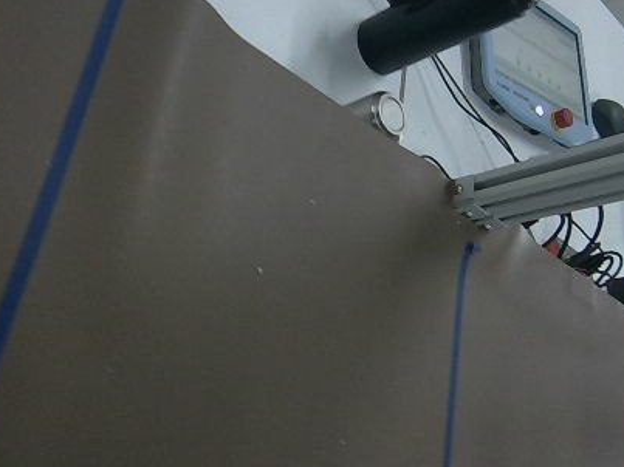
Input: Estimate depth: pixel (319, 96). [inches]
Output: I'd say 23 inches.
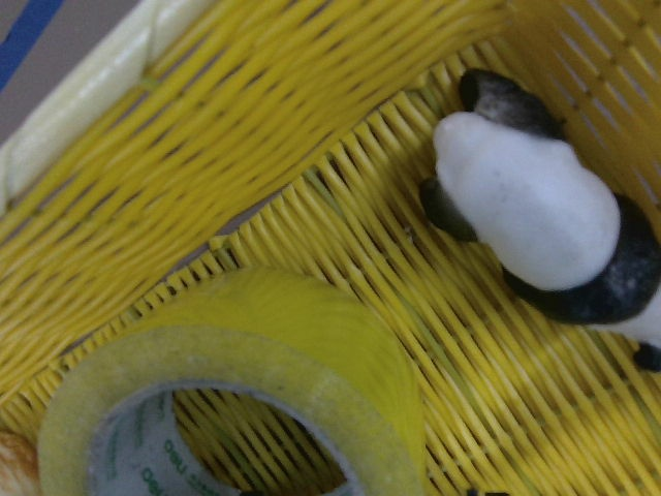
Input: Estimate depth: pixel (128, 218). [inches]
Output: I'd say 5 inches.
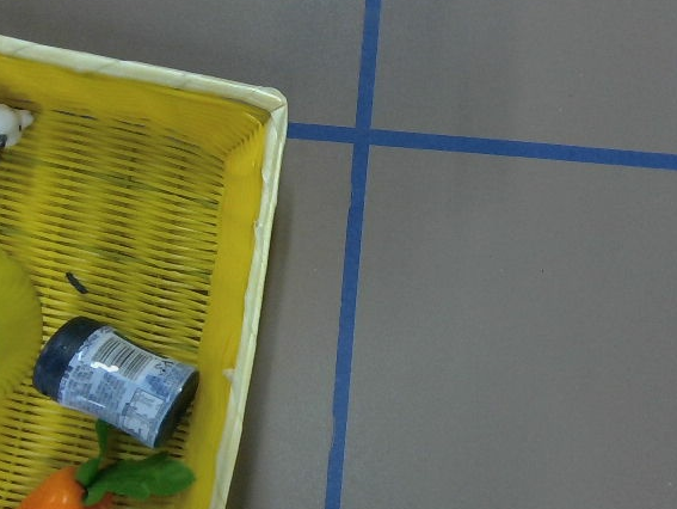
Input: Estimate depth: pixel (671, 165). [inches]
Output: I'd say 14 inches.
